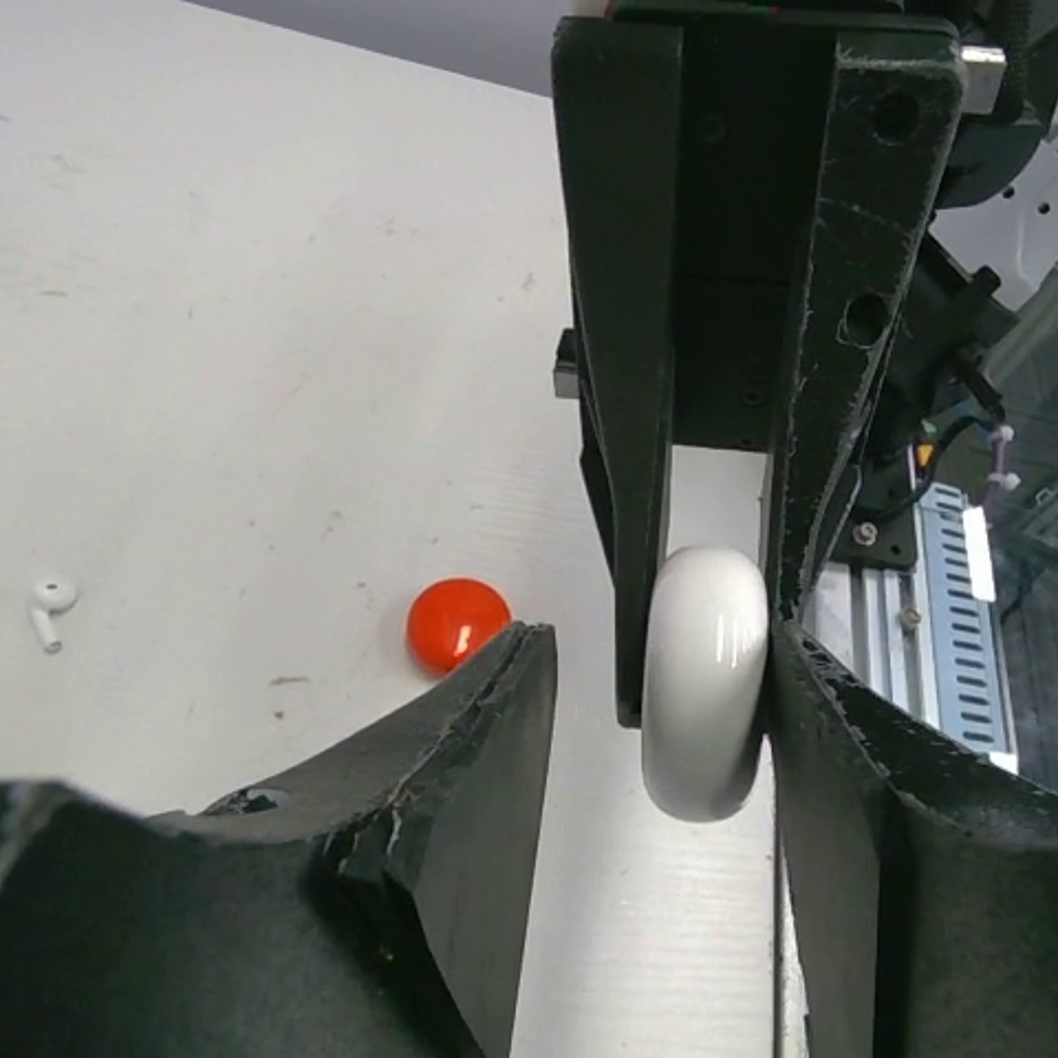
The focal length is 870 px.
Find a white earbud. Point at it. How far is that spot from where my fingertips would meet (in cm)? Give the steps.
Where the fingertips would meet: pixel (658, 642), depth ~ 14.9 cm
White earbud: pixel (56, 596), depth ~ 38.0 cm
Ahead = object depth - fingertip depth = 38.0 - 14.9 = 23.1 cm
Right of the fingertips ~ -26.7 cm
Down from the fingertips ~ 0.8 cm
Total distance = sqrt(ahead**2 + right**2 + down**2) = sqrt(23.1**2 + (-26.7)**2 + 0.8**2) = 35.3 cm
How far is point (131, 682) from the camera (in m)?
0.374
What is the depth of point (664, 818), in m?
0.401
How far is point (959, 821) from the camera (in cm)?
6.7
